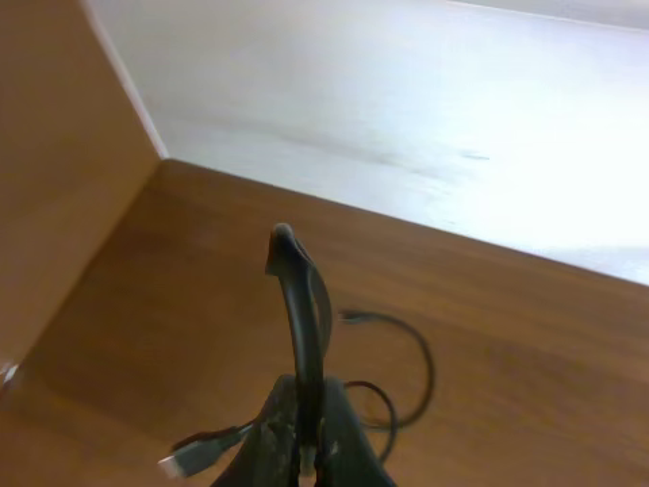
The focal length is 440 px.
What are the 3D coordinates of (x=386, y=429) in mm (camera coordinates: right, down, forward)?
(77, 234, 551)

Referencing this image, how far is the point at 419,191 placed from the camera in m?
0.650

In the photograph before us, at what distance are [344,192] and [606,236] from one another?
377 mm

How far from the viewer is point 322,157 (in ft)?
2.184

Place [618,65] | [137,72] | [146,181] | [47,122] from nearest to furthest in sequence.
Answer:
1. [618,65]
2. [47,122]
3. [137,72]
4. [146,181]

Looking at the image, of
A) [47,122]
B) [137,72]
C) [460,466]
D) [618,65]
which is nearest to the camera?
[618,65]

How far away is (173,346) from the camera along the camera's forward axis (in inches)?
24.33

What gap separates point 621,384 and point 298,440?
656 mm

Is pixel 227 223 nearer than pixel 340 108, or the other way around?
pixel 340 108

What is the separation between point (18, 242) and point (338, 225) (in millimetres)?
455

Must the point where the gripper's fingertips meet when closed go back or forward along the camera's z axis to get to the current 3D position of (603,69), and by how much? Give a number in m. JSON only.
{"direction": "forward", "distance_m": 0.322}

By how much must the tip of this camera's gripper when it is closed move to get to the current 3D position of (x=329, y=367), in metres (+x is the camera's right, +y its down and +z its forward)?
(0.009, 0.134, 0.501)

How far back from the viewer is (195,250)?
0.704 m

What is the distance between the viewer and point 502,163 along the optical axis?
552 mm

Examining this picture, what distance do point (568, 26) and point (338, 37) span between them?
22.6 centimetres

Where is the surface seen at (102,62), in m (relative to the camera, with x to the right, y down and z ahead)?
(-0.325, -0.263, 0.632)

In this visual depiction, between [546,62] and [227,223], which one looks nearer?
[546,62]

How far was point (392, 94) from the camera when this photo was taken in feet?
1.724

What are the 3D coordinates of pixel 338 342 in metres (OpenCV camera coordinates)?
(0.020, 0.139, 0.614)

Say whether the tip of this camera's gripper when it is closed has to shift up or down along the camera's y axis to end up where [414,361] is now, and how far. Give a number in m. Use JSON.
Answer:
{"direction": "down", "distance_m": 0.126}

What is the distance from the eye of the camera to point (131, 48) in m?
0.614

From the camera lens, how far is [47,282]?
0.631 metres

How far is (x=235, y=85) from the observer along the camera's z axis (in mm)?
605

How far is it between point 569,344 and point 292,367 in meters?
0.381

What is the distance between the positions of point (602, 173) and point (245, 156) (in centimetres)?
50.9

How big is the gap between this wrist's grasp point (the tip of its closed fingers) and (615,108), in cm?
48.9

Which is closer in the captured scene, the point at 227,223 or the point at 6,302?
the point at 6,302
